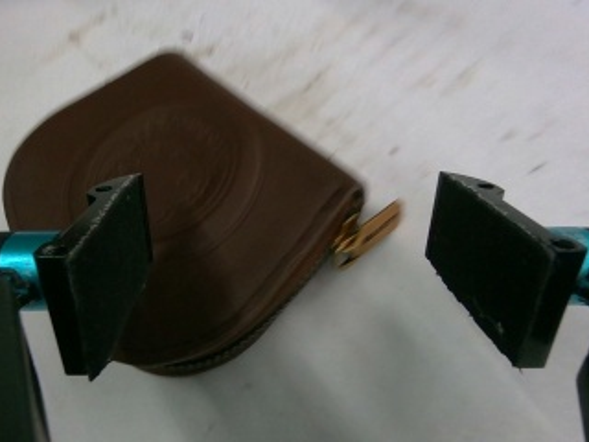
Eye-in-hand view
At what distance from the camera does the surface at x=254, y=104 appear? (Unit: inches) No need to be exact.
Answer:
6
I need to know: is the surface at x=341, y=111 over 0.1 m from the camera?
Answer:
yes
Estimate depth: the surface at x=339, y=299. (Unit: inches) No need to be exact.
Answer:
5
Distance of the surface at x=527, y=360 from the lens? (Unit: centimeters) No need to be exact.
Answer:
8
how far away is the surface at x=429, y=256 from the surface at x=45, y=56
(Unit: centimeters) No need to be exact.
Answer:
21
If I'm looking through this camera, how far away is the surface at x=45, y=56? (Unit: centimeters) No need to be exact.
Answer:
20
